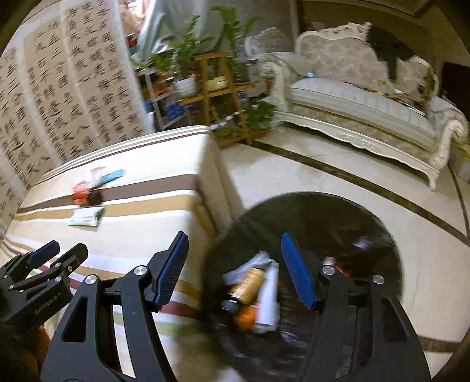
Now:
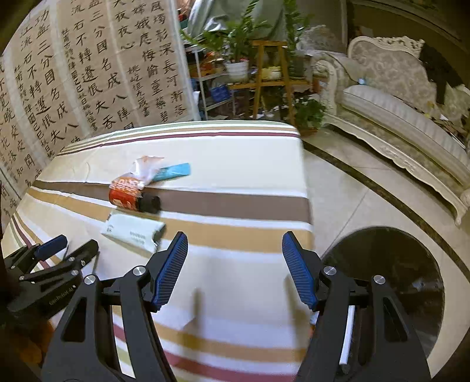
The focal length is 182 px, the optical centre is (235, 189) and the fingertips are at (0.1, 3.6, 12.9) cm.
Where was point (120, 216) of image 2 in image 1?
[79, 210]
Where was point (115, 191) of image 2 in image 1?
[74, 194]
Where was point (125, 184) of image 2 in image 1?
[80, 187]
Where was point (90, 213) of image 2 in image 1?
[61, 215]
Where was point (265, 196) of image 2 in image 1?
[163, 178]
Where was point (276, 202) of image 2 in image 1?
[170, 181]
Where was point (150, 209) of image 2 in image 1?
[96, 201]
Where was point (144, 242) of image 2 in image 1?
[90, 220]
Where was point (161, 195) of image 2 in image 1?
[103, 192]
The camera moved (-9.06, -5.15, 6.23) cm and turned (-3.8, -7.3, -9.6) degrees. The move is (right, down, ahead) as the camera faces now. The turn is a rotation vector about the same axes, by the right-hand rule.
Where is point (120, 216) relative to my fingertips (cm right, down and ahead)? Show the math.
Match in image 1: (79, 210)
Lens distortion: too large to triangulate
Depth ~ 17.3 cm
Right of the camera ~ -13.0 cm
Down from the camera ~ 3.0 cm
From the fingertips = (right, down, depth) - fingertips = (-13.0, 3.0, 17.3) - (0.1, 3.6, 12.9) = (-13.1, -0.6, 4.4) cm
If I closed now, would that point be between the fingertips? no
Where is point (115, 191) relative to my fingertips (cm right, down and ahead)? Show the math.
Match in image 1: (74, 194)
Lens distortion: too large to triangulate
Depth ~ 17.7 cm
Right of the camera ~ -13.9 cm
Down from the camera ~ 0.2 cm
From the fingertips = (right, down, depth) - fingertips = (-13.9, 0.2, 17.7) - (0.1, 3.6, 12.9) = (-14.0, -3.4, 4.8) cm
If I closed now, would that point be between the fingertips? no
